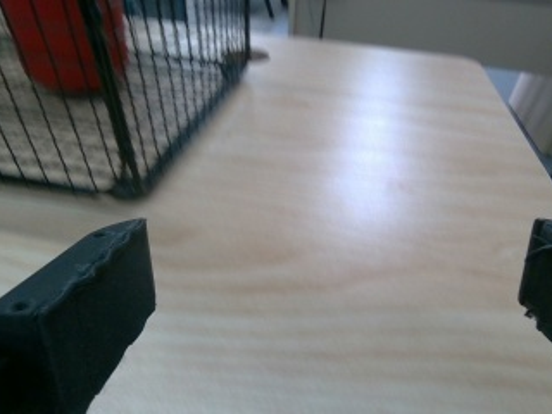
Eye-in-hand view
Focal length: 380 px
> camera-to-point at (276,87) minus camera-to-point at (264,249), in millimetres? No need to be exact.
153
> Ranking the point at (508,307) and the point at (509,199) by distance from the camera, which comes out farther?
point at (509,199)
> how about the point at (492,152), is it farther than 500 millimeters from the camera
nope
> Depth reading at the point at (387,249), in millimetres? No need to be exact.
179
> Check whether the distance from the camera to the point at (457,354) exceeds 190 millimeters.
nope
> Give me the direct distance from the point at (276,87) to the point at (387,249). Answer in millimetres. No need to be exact.
204
